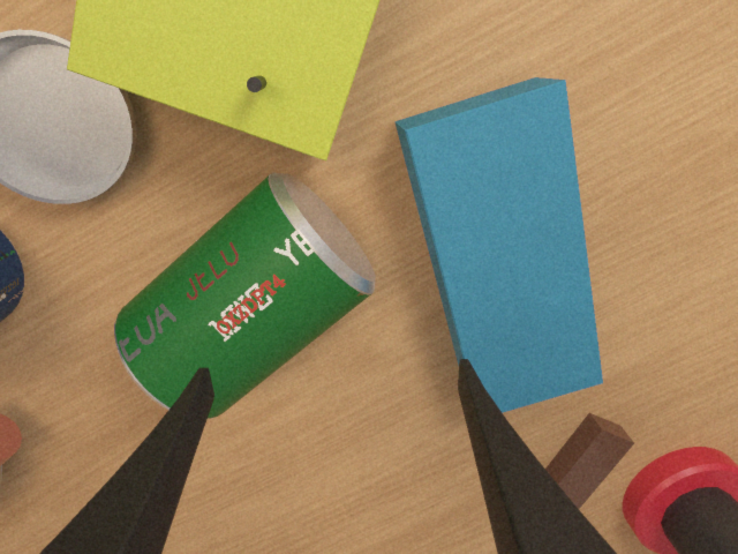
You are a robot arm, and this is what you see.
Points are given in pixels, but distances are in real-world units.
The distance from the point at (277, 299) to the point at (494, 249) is 11.2 centimeters.
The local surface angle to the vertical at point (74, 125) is 90°.
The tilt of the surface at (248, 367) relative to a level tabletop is 27°.
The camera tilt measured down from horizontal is 66°.
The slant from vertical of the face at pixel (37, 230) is 90°.
